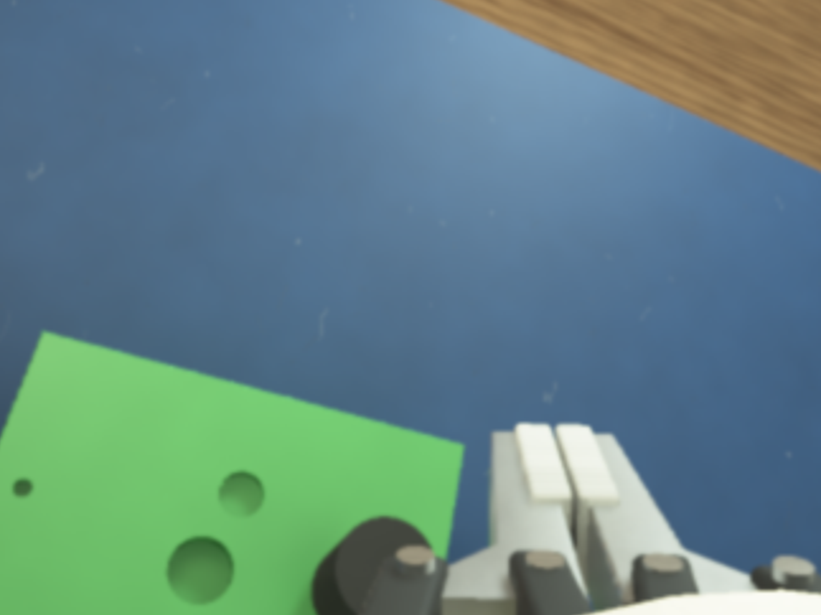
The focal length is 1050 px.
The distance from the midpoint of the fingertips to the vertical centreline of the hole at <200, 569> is 4.5 cm.
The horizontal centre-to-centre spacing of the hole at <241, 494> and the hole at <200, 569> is 2.9 cm.
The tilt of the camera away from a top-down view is 27°.
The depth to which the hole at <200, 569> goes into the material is 0.9 cm.
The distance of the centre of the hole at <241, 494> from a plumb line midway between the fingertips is 5.3 cm.
